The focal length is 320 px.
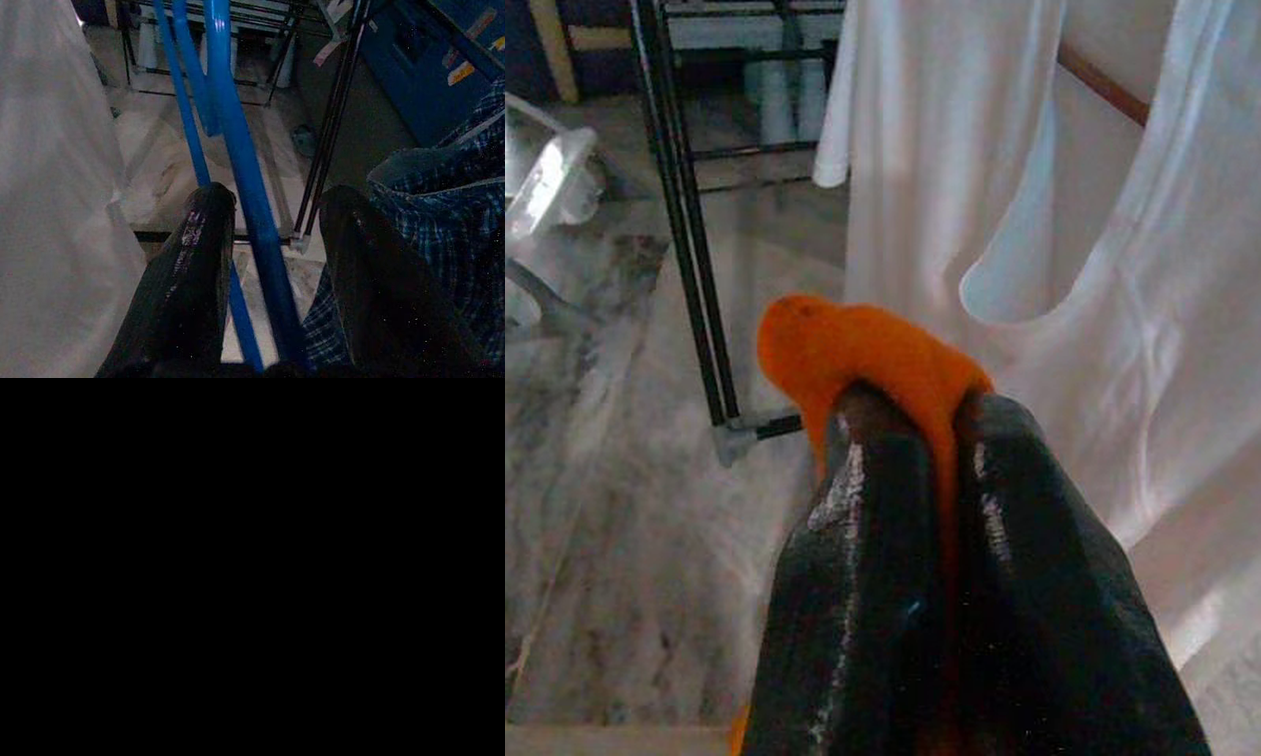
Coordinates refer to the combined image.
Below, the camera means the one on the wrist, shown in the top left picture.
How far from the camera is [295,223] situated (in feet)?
3.00

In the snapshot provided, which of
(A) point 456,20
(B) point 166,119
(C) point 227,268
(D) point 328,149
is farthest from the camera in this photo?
(B) point 166,119

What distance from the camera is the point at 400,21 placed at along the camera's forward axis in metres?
0.67

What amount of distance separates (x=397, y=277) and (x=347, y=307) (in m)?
0.02

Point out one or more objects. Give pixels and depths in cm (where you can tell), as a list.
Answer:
- white garment [56,181]
- black rack [332,118]: 75.2 cm
- blue hanger [238,165]
- marble floor [170,170]: 94.5 cm

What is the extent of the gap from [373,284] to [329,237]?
0.03m

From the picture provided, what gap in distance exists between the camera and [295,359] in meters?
0.08

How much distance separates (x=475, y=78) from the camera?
0.50 m

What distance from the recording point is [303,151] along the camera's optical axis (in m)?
1.10

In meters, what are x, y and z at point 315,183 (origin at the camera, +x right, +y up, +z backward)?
(0.165, 0.004, -0.840)

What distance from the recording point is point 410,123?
642 mm

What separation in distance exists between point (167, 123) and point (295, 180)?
0.45 meters

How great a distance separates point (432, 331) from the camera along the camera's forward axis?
0.184 feet

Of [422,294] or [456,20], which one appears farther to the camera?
[456,20]

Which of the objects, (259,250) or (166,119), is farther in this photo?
(166,119)

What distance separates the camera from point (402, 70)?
671 millimetres

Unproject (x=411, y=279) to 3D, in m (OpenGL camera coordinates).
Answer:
(0.031, -0.019, -0.062)

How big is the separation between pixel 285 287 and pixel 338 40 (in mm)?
671
